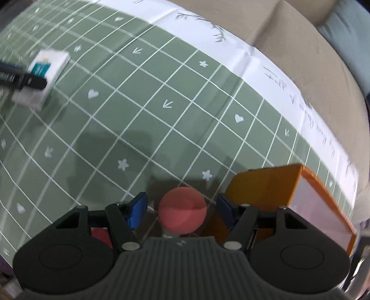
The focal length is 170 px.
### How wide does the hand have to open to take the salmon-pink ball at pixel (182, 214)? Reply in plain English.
It measures about 5.2 centimetres.

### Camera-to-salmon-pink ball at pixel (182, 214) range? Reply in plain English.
15.8 centimetres, roughly.

